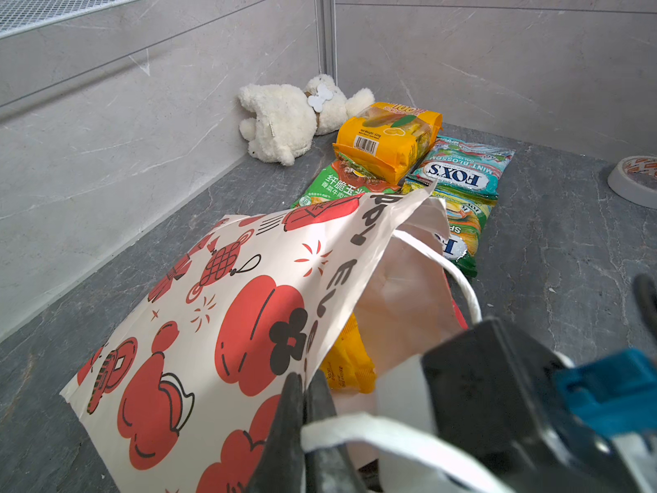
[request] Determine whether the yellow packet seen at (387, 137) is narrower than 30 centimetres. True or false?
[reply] true
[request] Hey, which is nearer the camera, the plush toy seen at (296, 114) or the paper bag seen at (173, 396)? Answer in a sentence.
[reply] Between the plush toy seen at (296, 114) and the paper bag seen at (173, 396), the lens is nearest to the paper bag.
